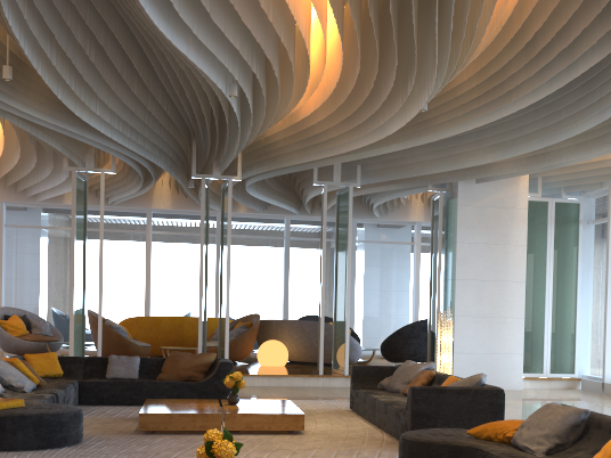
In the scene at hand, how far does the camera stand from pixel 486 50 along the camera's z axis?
10805mm

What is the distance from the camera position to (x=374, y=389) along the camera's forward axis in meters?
12.4

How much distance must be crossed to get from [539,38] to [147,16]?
3.54 metres

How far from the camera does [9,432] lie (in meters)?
8.66

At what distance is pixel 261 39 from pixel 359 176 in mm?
7606

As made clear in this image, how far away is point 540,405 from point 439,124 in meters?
4.35

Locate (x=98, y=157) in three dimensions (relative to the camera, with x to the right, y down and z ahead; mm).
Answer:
(-3446, -1163, 17884)

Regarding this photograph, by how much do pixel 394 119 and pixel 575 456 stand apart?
6829 millimetres

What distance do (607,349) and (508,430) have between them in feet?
32.3

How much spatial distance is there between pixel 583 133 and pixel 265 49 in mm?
5359

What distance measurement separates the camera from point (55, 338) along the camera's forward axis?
2118 centimetres

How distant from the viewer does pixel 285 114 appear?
46.7 ft

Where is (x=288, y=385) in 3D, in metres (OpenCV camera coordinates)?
(-0.28, 2.60, 16.83)

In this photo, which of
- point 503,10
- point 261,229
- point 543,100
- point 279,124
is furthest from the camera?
point 261,229

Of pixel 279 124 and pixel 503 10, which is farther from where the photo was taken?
pixel 279 124

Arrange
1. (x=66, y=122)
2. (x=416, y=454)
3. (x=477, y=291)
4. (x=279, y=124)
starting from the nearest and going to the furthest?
(x=416, y=454)
(x=66, y=122)
(x=279, y=124)
(x=477, y=291)

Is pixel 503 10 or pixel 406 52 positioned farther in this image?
pixel 406 52

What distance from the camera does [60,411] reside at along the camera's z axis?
898 cm

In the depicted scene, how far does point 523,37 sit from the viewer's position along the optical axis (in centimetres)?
970

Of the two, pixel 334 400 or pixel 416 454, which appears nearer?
pixel 416 454

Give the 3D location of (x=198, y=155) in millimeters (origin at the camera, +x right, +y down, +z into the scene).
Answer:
(-1887, -1297, 18893)

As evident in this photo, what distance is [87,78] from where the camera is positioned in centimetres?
1154

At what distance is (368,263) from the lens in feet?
80.7
